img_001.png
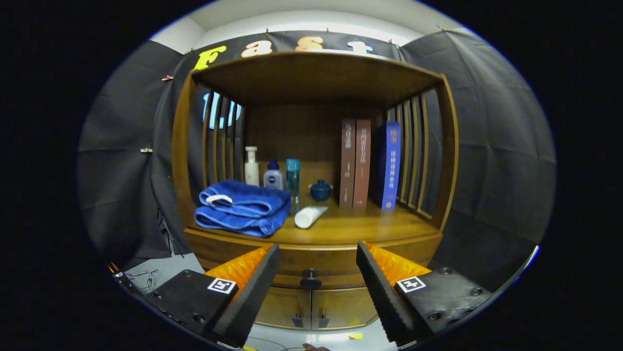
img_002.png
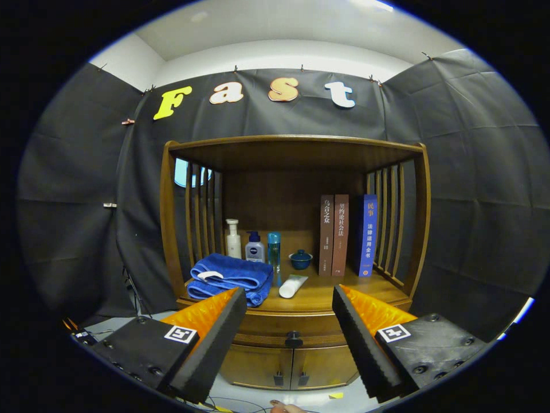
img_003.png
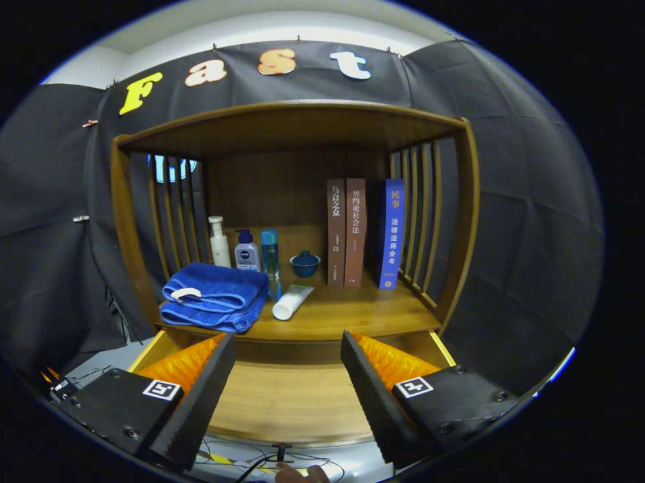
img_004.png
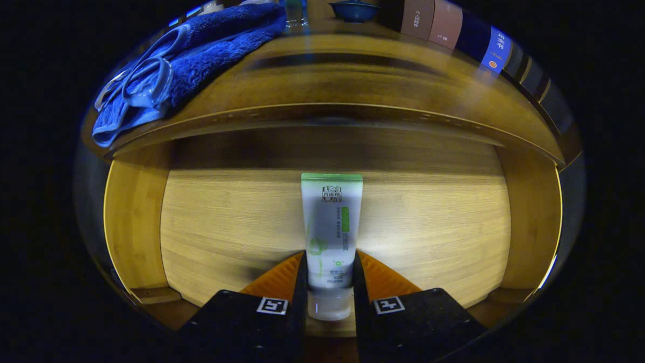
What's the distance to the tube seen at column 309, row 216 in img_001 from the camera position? 31.1 centimetres
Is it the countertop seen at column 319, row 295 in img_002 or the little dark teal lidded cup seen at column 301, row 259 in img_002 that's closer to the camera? the countertop
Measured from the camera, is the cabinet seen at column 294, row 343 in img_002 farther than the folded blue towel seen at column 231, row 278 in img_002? no
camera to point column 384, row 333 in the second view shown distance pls 5.3 centimetres
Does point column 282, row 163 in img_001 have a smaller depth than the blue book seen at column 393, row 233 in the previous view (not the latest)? no
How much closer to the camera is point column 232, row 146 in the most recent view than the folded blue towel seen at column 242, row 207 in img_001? 10.2 centimetres
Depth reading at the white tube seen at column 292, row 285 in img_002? 38.7 centimetres
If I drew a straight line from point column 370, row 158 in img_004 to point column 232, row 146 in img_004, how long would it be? 16.1 centimetres
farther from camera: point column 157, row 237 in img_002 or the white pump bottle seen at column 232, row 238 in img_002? point column 157, row 237 in img_002
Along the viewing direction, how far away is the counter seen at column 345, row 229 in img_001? 30.4 centimetres
